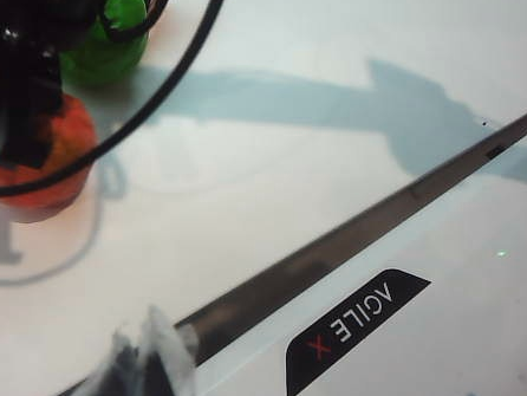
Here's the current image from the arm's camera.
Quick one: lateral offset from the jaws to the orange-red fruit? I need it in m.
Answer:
0.053 m left
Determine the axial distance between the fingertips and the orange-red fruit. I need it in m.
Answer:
0.188 m
